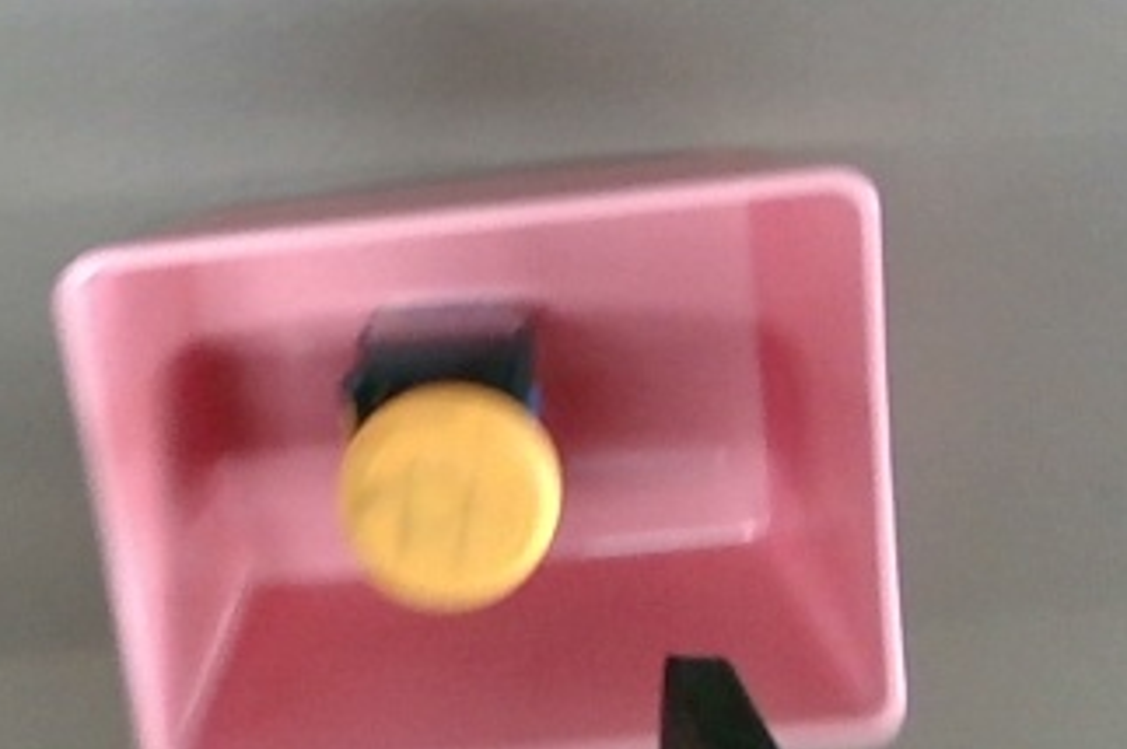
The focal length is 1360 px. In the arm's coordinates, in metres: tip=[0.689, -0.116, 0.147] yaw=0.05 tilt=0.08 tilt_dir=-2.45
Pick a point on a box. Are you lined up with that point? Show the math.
Box: at (831, 435)
Spot straight below the gripper: (339, 415)
Offset right in the image ≈ 0.100 m
Offset up in the image ≈ -0.008 m
Image right, in the arm's axes = (cos(yaw), sin(yaw)) = (cos(0.05), sin(0.05)) = (0.999, 0.050)
Image up, in the arm's axes = (-sin(yaw), cos(yaw)) = (-0.050, 0.999)
Move = offset right * image right + offset up * image up = 0.100 * (0.999, 0.050) + (-0.008) * (-0.050, 0.999) = (0.100, -0.003) m
Target = tip + move = (0.689, -0.116) + (0.100, -0.003) = (0.789, -0.119) m
Length of the move = sqrt(0.100^2 + (-0.003)^2) = 0.100 m
Lined up (within 0.02 m)? 0.100 >= 0.02, so no
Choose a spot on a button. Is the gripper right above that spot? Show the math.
Button: at (446, 488)
Spot straight below the gripper: (339, 415)
Offset right in the image ≈ 0.021 m
Offset up in the image ≈ -0.003 m
Image right, in the arm's axes = (cos(yaw), sin(yaw)) = (cos(0.05), sin(0.05)) = (0.999, 0.050)
Image up, in the arm's axes = (-sin(yaw), cos(yaw)) = (-0.050, 0.999)
Move = offset right * image right + offset up * image up = 0.021 * (0.999, 0.050) + (-0.003) * (-0.050, 0.999) = (0.021, -0.002) m
Target = tip + move = (0.689, -0.116) + (0.021, -0.002) = (0.710, -0.118) m
Length of the move = sqrt(0.021^2 + (-0.002)^2) = 0.021 m
Lined up (within 0.02 m)? 0.021 >= 0.02, so no
